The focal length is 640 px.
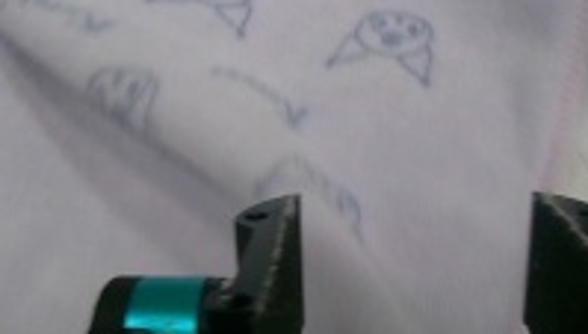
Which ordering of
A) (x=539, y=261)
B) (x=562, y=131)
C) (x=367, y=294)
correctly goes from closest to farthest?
(x=539, y=261), (x=367, y=294), (x=562, y=131)

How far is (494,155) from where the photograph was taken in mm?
151

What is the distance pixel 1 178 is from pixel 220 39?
65 millimetres

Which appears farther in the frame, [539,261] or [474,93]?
[474,93]

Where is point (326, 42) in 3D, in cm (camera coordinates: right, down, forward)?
(0.9, -3.3, 17.6)

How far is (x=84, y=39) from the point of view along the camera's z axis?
17.9cm

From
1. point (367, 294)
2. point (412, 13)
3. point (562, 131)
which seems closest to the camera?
point (367, 294)

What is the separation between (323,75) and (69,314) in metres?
0.084

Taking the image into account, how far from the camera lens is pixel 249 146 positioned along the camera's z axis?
15.1 cm

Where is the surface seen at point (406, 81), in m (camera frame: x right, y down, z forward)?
(0.029, -0.022, 0.167)

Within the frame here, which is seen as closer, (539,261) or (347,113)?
(539,261)

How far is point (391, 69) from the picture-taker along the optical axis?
169 millimetres

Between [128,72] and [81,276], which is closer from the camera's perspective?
[81,276]

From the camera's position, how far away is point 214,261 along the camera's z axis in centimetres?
13.8

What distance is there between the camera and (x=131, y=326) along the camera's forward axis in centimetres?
7.8

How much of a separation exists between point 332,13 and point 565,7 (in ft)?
0.203

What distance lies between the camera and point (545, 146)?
151 mm

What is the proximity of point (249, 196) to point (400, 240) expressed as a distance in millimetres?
35

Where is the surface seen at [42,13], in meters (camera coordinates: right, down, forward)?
(-0.067, -0.041, 0.185)

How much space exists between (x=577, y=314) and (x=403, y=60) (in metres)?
0.103

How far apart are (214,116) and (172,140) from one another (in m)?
0.011

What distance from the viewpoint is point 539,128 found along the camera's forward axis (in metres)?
0.154

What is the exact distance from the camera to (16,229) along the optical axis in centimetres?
15.6
